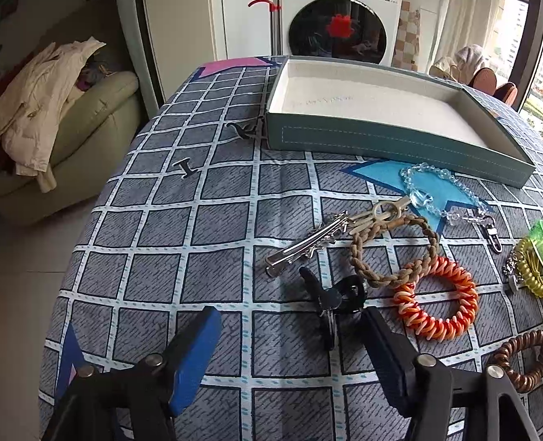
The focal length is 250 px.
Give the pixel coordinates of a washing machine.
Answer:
(339,19)

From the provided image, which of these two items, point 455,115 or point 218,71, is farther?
point 218,71

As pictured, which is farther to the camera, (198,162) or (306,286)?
(198,162)

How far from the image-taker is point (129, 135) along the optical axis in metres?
0.920

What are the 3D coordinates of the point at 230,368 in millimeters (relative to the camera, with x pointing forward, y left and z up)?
(104, 21, -70)

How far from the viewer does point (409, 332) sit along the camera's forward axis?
107mm

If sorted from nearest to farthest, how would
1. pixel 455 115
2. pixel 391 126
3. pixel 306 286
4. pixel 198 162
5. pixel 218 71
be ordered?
pixel 306 286
pixel 391 126
pixel 198 162
pixel 455 115
pixel 218 71

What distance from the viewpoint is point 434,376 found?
0.178 feet

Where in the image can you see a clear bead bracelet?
(467, 190)

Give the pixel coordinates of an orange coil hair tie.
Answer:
(467,284)

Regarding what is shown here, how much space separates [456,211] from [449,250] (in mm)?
41

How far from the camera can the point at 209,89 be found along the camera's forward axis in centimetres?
33.1

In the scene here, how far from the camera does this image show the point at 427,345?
0.331 ft

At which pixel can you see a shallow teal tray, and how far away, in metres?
[388, 140], 0.181 metres

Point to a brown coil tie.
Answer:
[511,371]

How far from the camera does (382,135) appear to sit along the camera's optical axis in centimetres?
17.8

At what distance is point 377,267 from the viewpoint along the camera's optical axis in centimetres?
13.4

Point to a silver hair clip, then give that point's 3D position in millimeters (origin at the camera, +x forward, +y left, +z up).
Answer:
[308,243], at (141, -21, -13)

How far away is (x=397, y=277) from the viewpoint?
0.373ft

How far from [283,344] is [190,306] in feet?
0.179

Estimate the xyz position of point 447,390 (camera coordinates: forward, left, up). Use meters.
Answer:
(0.047, -0.051, -0.049)

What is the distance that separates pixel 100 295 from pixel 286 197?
143 millimetres

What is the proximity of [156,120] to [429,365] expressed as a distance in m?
0.335
